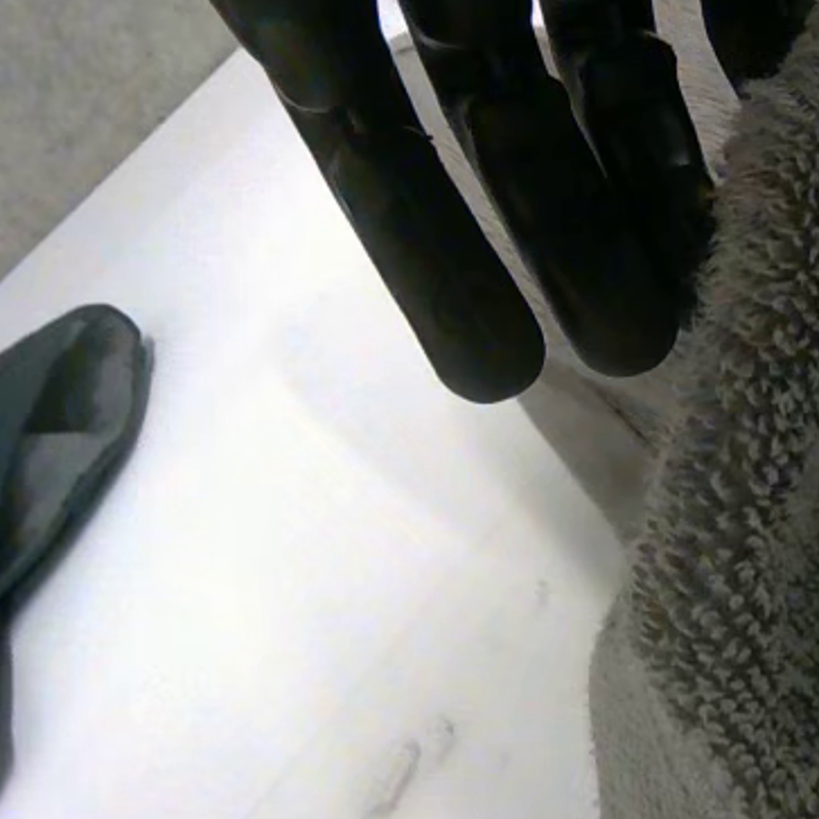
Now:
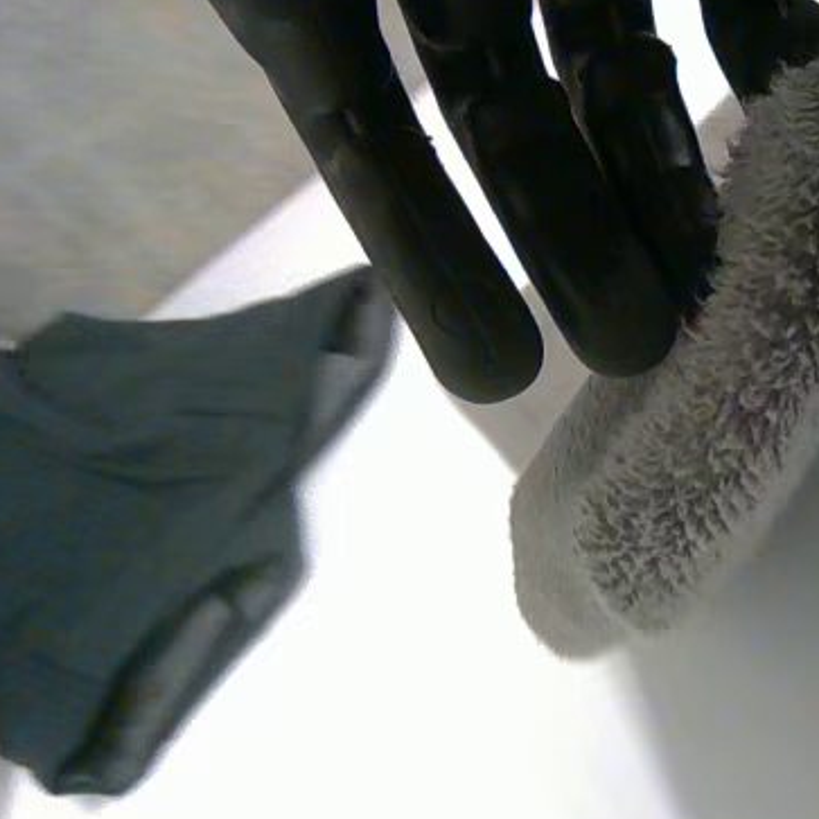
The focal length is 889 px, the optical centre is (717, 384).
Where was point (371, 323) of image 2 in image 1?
[107, 386]
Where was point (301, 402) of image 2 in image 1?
out of view
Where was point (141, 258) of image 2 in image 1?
out of view
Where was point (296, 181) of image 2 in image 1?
[45, 222]
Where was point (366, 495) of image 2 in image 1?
[98, 634]
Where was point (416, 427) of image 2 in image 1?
[168, 522]
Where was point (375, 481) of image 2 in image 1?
[111, 612]
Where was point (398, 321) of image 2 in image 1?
[150, 376]
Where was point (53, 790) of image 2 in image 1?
out of view
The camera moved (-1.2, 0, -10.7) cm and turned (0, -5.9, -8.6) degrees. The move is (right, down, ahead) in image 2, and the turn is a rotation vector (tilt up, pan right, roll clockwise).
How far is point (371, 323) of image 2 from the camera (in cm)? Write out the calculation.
Same point in image 1: (107, 386)
Lens distortion: small
Without the rotation = (107, 386) rotated by (0, 5.9, 8.6) degrees = (239, 307)
Parallax in x = 239 - 371 = -132 px
Pixels from centre = 239 - 717 = -478 px
Depth = (focal length × move right - pixels from centre × move ahead) / parallax = (889 × (-1.2) - (-478) × (-10.7)) / (-132) = (-1066.8 - 5114.6) / (-132) = -6181.4 / (-132) = 46.8 cm
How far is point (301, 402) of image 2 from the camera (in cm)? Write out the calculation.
Same point in image 1: out of view, so can't triangulate
Depth by eye ≈ 41.4 cm
